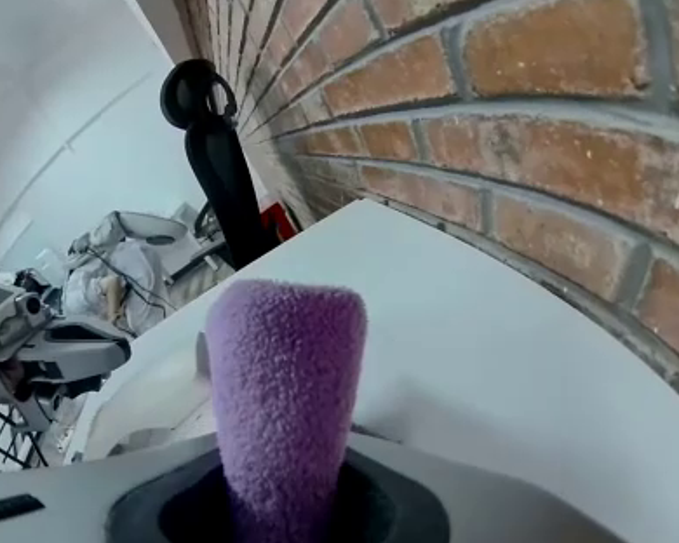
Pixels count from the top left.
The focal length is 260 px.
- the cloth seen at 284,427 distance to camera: 5.3 centimetres.
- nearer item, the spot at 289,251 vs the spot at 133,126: The spot at 289,251.
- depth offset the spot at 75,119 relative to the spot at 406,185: 149.6 centimetres.
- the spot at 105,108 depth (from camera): 193.8 centimetres.
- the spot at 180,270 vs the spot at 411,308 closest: The spot at 411,308.
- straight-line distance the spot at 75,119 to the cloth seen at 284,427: 374.9 centimetres.
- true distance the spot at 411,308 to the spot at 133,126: 339.4 centimetres.
